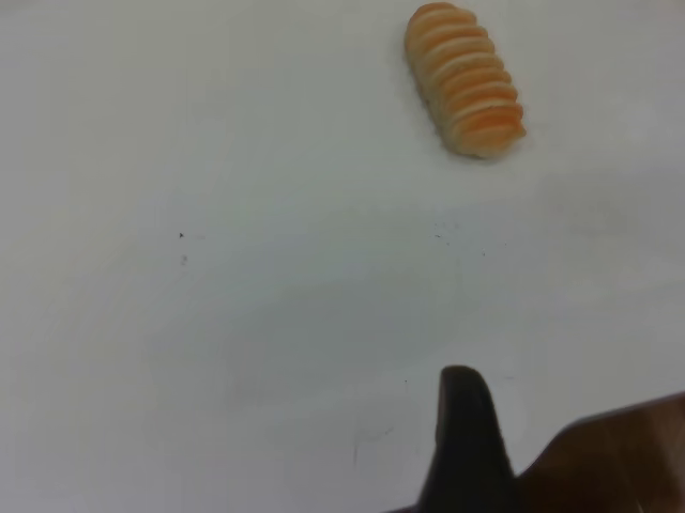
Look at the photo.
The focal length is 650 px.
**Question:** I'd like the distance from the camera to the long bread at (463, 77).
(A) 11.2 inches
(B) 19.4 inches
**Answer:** (B) 19.4 inches

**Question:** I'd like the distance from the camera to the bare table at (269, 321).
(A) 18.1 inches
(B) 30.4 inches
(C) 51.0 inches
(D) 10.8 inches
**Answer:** (A) 18.1 inches

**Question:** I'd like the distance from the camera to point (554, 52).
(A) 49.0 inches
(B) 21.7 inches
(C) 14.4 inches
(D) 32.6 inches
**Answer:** (B) 21.7 inches

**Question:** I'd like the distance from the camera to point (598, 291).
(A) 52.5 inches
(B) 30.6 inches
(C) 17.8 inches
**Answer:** (C) 17.8 inches

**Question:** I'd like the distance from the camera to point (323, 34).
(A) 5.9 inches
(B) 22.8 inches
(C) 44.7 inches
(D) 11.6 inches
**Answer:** (B) 22.8 inches

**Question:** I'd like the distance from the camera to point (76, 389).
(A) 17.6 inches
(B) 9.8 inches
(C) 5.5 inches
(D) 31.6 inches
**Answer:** (A) 17.6 inches

